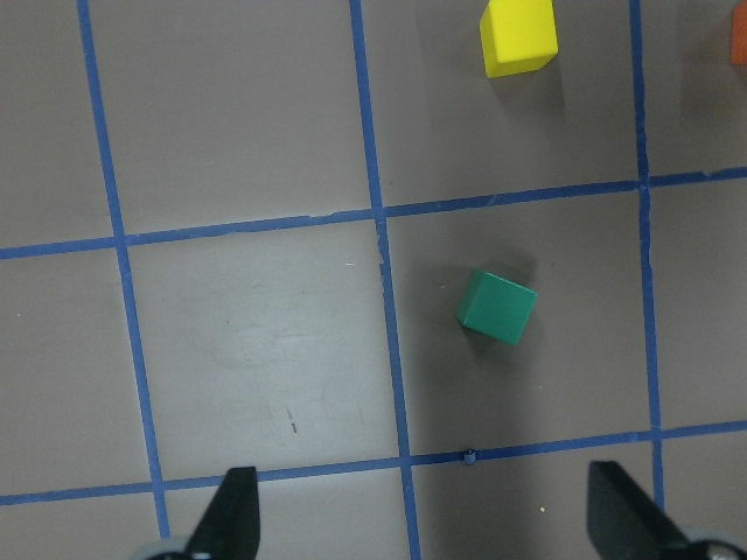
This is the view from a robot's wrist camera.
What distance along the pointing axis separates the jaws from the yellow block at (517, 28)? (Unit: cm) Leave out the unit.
29.6
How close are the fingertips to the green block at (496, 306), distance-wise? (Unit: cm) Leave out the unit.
30.4
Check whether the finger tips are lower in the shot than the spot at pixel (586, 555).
no
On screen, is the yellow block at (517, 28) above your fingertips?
yes
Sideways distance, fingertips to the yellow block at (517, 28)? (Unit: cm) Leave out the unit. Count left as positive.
-9.7
